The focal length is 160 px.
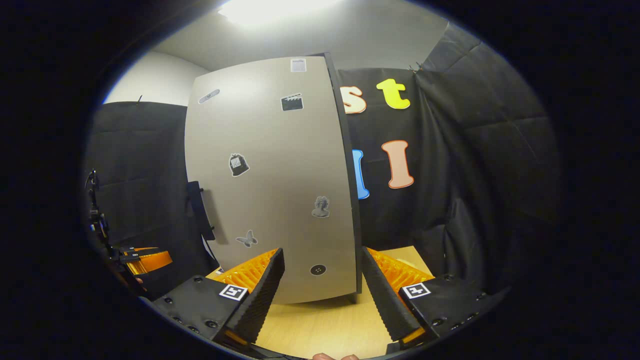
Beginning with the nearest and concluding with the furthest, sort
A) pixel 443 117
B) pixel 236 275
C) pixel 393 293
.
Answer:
pixel 393 293 → pixel 236 275 → pixel 443 117

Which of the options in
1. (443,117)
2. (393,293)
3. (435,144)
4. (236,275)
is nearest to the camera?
(393,293)

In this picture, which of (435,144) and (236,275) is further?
(435,144)

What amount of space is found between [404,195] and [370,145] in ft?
1.251

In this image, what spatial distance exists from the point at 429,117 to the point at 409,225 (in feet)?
2.539

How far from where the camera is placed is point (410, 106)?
0.790m

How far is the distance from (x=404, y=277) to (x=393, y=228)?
889mm

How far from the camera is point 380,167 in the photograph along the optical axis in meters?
0.836

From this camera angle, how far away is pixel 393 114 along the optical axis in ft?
2.663

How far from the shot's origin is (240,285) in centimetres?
7.4

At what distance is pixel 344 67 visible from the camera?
839 millimetres

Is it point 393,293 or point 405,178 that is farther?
point 405,178

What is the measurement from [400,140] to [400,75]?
1.961 ft

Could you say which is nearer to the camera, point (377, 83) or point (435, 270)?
point (435, 270)

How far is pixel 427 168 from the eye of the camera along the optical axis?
0.780 metres

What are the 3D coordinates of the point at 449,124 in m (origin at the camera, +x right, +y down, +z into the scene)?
(0.681, -0.360, 0.587)

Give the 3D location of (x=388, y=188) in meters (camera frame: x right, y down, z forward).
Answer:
(0.379, 0.031, 0.838)

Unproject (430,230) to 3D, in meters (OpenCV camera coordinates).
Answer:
(0.668, 0.321, 0.769)

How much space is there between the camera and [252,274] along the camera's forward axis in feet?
0.297

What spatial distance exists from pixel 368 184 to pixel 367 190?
0.043m

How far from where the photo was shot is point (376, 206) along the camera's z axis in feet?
2.786

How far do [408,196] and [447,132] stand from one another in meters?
0.484

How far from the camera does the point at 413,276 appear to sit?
0.261ft
